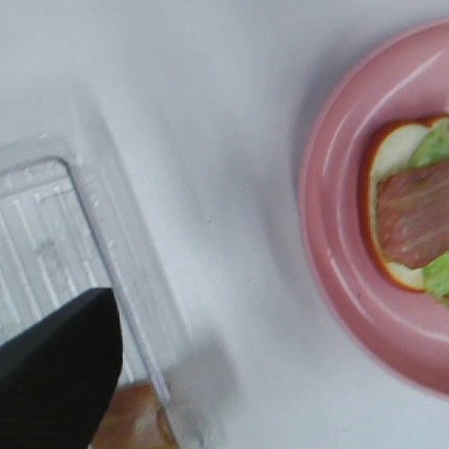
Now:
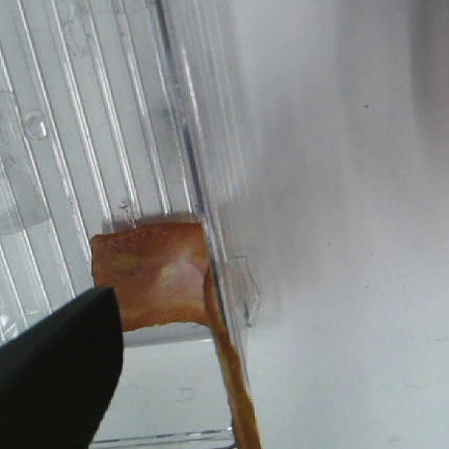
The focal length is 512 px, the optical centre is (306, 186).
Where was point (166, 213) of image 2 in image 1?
[132, 381]
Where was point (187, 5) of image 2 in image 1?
[128, 246]
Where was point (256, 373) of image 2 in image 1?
out of view
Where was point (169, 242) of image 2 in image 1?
[137, 401]
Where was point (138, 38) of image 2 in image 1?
[100, 272]
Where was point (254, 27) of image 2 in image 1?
[170, 249]
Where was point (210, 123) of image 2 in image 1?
[152, 313]
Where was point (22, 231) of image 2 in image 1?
hidden
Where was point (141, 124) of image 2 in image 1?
hidden
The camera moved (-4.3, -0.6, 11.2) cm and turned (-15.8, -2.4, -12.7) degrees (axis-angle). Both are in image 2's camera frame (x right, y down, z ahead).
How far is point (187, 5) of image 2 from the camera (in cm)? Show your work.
Match in image 1: (128, 246)
Lens distortion: small
Without the rotation = (128, 246) rotated by (15.8, 2.4, 12.7) degrees = (156, 66)
Parallax in y = 66 − 5 = 61 px
Pixels from centre = 66 − 186 = -120 px
Depth = (focal length × move down − pixels from centre × move ahead) ÷ parallax = (512 × (-0.6) − (-120) × 11.2) ÷ 61 = (-307.2 − (-1344)) ÷ 61 = 1036.8 ÷ 61 = 17.0 cm
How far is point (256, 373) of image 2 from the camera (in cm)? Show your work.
Match in image 1: out of view, so can't triangulate
Estimated depth ≈ 21.6 cm
